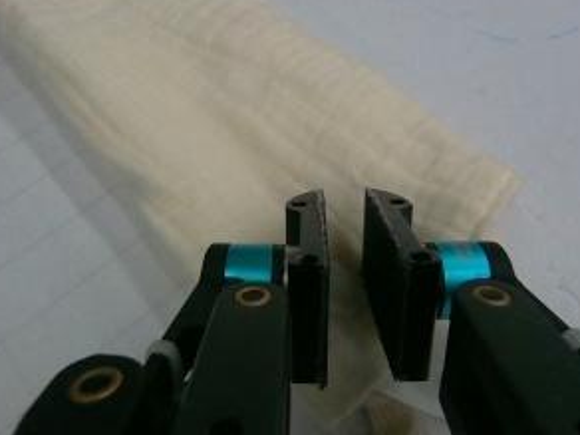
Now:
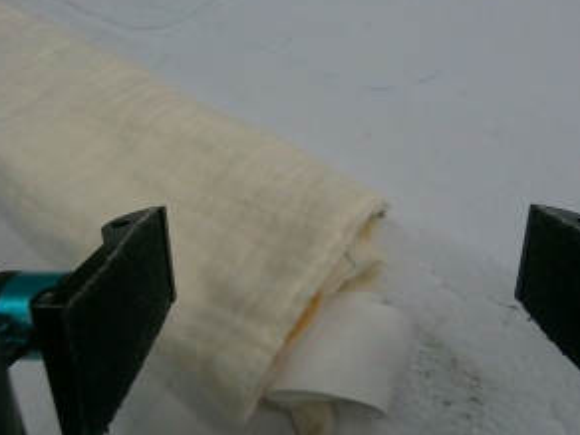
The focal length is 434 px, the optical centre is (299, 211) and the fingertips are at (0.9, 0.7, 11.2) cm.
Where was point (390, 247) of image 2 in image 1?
[502, 229]
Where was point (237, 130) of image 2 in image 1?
[341, 65]
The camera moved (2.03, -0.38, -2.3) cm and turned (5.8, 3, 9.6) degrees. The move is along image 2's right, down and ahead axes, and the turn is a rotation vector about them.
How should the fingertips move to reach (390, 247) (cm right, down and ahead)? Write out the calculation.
Match in image 1: (502, 229)
Lens distortion: small
Corrected for the turn = (502, 229) rotated by (-5.8, -3, -9.6) degrees = (480, 240)
Parallax in x = 480 − 390 = 90 px
Pixels from centre = 480 − 299 = 181 px
Depth = (focal length × move right − pixels from centre × move ahead) / parallax = (434 × 2.03 − 181 × (-2.3)) / 90 = (881.02 − (-416.3)) / 90 = 1297.32 / 90 = 14.4 cm
Right of the camera = (x − centre x) × depth / focal length = (390 − 299) × 14.4 / 434 = 3.0 cm
Down from the camera = (y − centre y) × depth / focal length = (247 − 211) × 14.4 / 434 = 1.2 cm
Offset = (right, down, depth) − fingertips = (3.0, 1.2, 14.4) − (0.9, 0.7, 11.2) = (2.1, 0.5, 3.2) cm
Between the fingers? no
